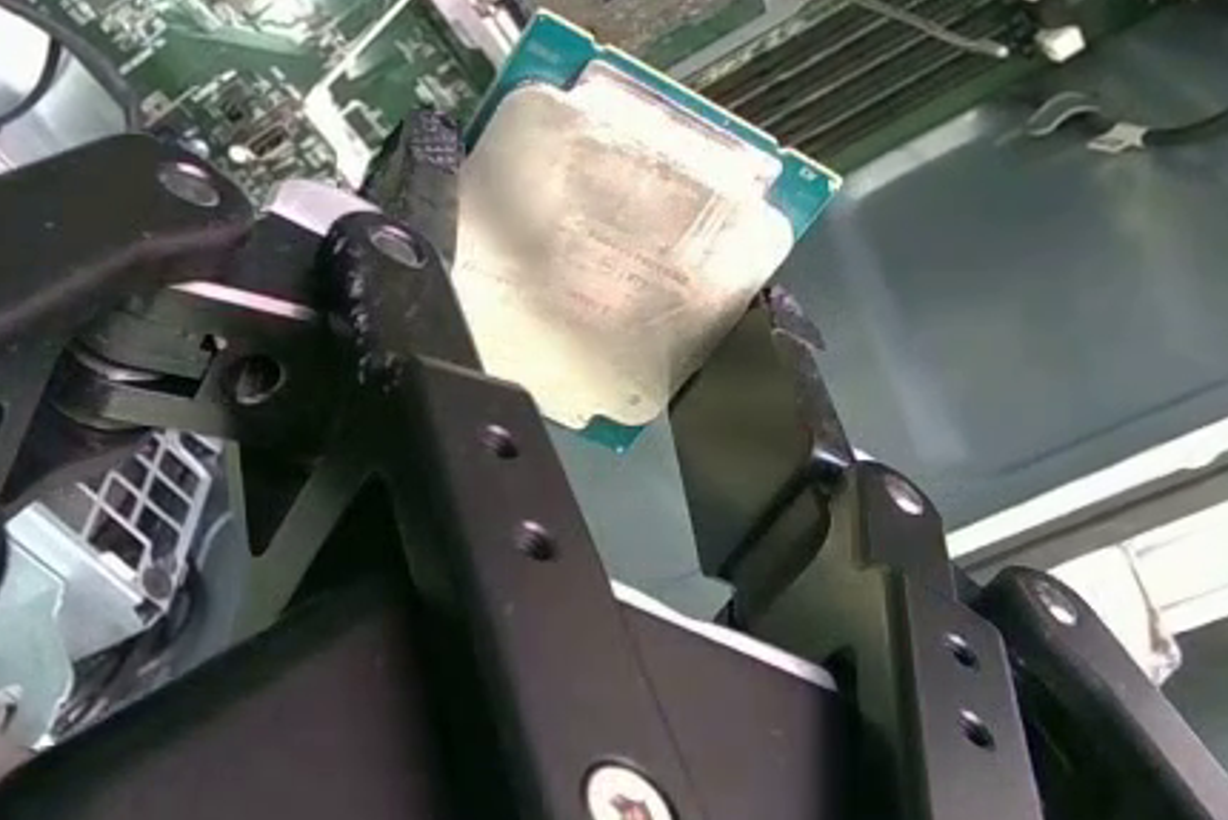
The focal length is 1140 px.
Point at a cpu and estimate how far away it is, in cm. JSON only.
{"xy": [621, 255], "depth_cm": 14.4}
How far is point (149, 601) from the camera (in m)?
0.337
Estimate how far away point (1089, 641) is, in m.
0.108
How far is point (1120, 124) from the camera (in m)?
0.285
